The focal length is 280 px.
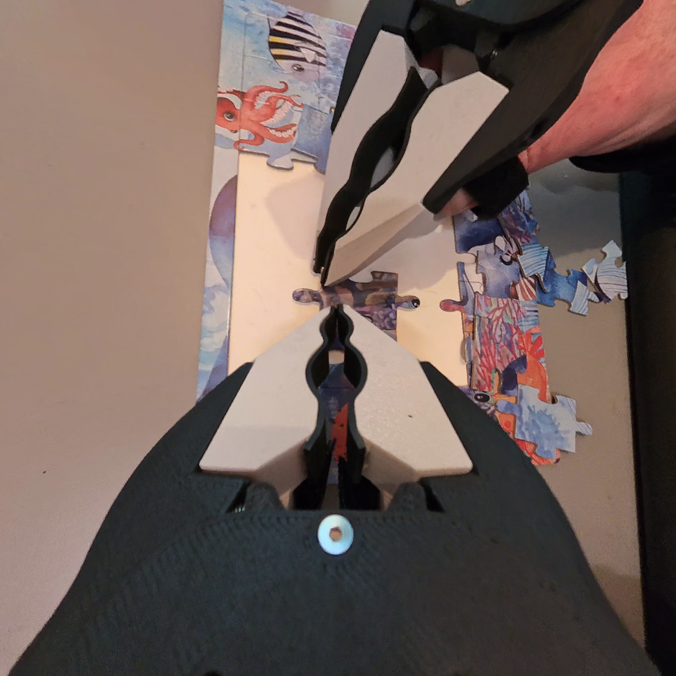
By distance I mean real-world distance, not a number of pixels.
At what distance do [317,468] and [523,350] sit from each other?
0.574ft

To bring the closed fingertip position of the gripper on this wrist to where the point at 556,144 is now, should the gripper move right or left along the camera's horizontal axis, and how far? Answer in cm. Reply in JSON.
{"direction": "right", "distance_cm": 9.3}

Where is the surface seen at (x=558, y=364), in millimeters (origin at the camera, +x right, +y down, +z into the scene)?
(153, 18, 196)

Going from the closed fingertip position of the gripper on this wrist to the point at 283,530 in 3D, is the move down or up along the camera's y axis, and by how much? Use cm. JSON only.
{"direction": "down", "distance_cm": 4.9}

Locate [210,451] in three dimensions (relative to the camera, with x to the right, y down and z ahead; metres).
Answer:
(-0.030, 0.027, 0.067)

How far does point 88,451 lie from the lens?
0.407 feet

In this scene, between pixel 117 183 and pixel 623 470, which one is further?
pixel 623 470

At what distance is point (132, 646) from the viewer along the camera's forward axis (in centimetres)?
3.8

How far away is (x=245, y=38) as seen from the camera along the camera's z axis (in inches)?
7.03

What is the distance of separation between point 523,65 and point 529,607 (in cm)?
13.5

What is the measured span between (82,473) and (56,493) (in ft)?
0.036

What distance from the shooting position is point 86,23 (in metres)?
0.156

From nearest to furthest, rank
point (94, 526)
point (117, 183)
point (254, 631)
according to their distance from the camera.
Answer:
1. point (254, 631)
2. point (94, 526)
3. point (117, 183)

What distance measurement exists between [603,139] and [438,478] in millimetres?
169

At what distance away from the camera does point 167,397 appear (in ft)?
0.443

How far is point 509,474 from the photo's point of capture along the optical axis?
0.062 meters

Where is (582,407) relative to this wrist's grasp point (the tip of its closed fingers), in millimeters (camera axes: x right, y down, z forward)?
(168, 63, 43)

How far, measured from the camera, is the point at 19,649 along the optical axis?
0.108 metres

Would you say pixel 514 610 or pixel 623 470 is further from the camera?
pixel 623 470

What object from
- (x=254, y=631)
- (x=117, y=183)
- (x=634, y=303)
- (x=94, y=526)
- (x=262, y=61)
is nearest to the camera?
(x=254, y=631)

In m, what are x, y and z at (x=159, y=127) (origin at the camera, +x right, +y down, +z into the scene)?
(-0.098, -0.116, 0.156)

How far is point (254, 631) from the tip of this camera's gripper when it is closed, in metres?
0.126

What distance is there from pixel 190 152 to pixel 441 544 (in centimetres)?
20.3

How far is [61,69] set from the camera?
0.487ft

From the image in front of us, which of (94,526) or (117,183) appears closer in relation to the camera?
(94,526)

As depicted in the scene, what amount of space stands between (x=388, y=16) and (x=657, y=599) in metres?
0.345

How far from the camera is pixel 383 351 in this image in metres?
0.100
